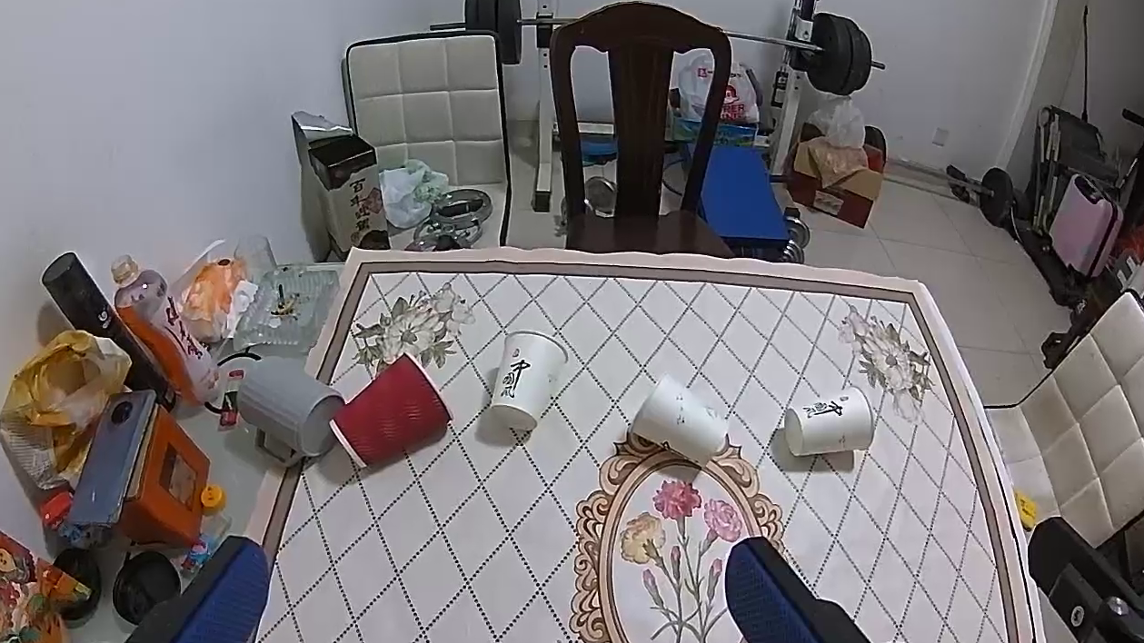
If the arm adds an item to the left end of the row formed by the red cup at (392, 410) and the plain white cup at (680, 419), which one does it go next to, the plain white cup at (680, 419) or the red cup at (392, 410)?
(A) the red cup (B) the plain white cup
A
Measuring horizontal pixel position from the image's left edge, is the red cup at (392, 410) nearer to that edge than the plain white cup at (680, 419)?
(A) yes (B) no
A
